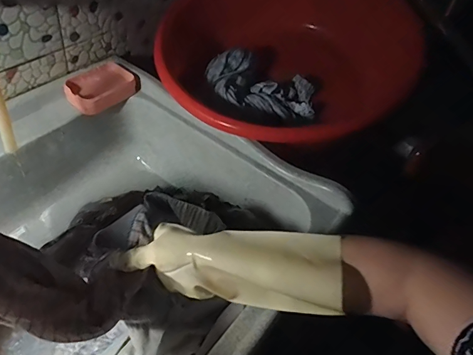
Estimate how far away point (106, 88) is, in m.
0.72
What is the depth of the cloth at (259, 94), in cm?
82.8
